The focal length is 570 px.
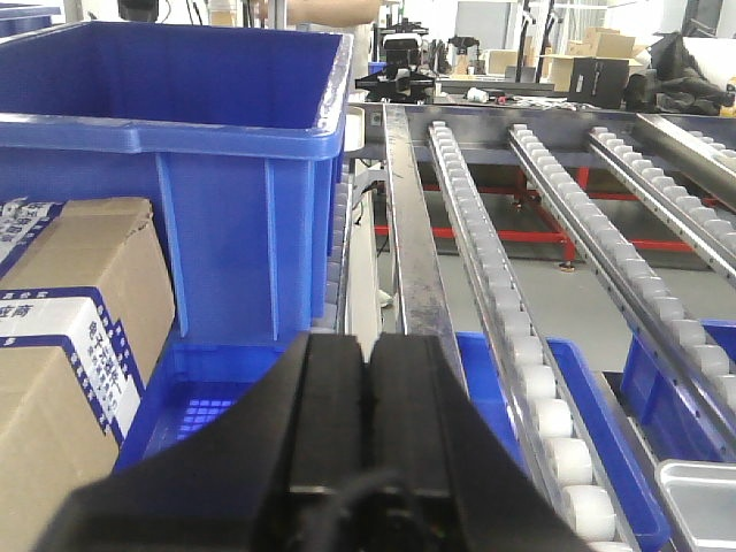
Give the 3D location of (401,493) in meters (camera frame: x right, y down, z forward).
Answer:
(0.006, 0.031, 0.073)

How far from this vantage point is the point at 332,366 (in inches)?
4.13

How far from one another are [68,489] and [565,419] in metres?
0.295

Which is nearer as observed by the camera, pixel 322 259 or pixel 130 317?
pixel 130 317

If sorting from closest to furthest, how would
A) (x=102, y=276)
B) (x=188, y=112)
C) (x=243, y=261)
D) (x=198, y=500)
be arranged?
(x=198, y=500)
(x=102, y=276)
(x=243, y=261)
(x=188, y=112)

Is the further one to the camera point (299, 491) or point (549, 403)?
point (549, 403)

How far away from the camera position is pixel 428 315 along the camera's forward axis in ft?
1.417

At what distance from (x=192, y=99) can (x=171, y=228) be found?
434 millimetres

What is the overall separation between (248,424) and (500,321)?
438 millimetres

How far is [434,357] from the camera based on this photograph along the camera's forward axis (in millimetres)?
105

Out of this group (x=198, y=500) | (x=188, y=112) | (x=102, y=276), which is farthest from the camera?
(x=188, y=112)

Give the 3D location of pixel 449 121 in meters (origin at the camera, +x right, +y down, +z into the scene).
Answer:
(0.173, -0.238, 1.050)

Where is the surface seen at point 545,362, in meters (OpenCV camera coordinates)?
(0.145, 0.086, 0.435)

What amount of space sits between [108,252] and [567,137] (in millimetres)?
922

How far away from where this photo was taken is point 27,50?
561 mm

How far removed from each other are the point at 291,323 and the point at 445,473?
0.344m

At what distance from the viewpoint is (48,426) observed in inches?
9.90

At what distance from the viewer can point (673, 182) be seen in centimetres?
80.2

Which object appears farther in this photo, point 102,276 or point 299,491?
point 102,276

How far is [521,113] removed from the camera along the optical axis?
3.439 feet

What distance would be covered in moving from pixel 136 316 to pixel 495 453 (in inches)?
11.83

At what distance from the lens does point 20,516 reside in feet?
0.755

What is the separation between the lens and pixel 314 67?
2.373ft
